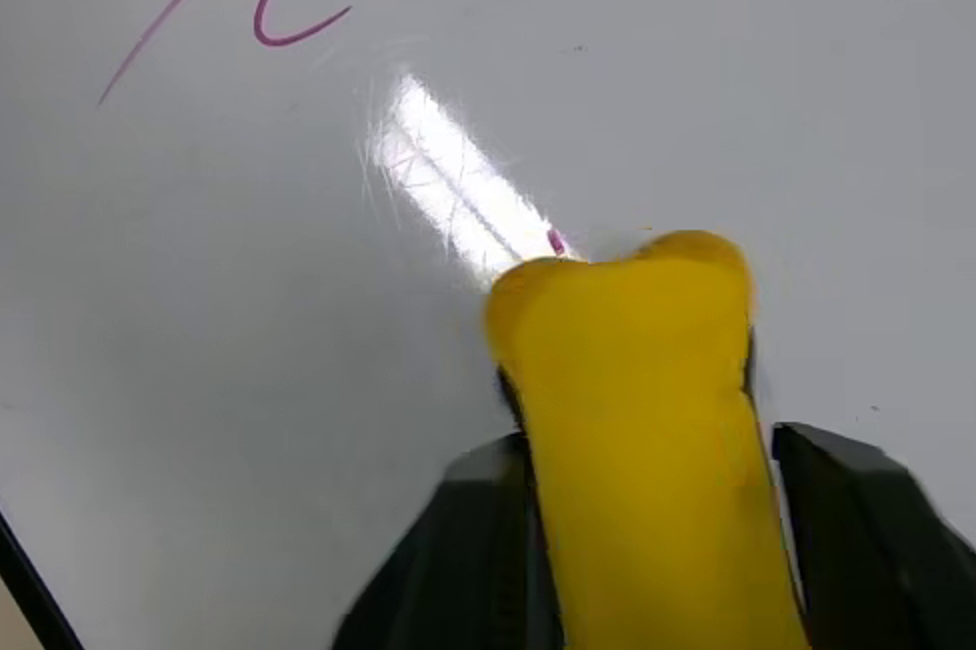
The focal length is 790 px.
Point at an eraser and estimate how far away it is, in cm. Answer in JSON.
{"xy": [661, 513], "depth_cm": 9.8}
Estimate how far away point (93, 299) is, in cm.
13.6
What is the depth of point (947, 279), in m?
0.13
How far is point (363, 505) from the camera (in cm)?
12.5
